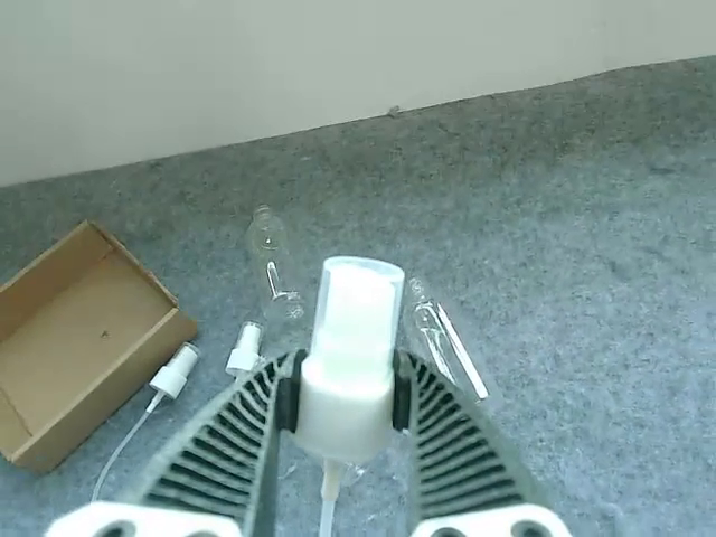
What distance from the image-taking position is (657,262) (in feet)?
1.259

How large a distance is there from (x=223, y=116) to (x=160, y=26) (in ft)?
0.332

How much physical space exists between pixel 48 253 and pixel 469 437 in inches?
18.12

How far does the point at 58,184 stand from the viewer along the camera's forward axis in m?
0.551

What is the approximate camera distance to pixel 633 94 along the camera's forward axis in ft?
1.545

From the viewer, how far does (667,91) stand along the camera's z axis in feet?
1.530

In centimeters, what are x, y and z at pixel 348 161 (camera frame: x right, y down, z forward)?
(-2.2, -10.5, 49.3)

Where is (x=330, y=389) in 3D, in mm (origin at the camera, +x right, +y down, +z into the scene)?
(-9, 28, 115)

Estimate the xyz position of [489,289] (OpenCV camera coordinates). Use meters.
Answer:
(0.093, 0.016, 0.396)

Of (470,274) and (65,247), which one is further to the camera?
(65,247)

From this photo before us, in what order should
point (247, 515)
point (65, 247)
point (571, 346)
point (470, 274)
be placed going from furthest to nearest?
1. point (65, 247)
2. point (470, 274)
3. point (571, 346)
4. point (247, 515)

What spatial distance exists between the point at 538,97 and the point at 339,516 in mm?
408

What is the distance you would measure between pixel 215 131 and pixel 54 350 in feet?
0.833

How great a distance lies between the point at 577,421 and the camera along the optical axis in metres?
0.335

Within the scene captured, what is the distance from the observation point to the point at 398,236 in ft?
1.436

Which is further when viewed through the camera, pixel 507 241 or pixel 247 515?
pixel 507 241

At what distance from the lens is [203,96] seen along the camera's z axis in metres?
0.482

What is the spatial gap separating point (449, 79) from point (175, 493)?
1.552 ft

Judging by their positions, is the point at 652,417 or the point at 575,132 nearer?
the point at 652,417

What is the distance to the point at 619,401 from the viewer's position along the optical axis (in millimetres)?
337

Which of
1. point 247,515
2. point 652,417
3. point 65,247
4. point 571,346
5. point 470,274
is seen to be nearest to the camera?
point 247,515

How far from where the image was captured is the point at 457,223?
1.425 feet

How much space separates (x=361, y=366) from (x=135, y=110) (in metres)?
0.470
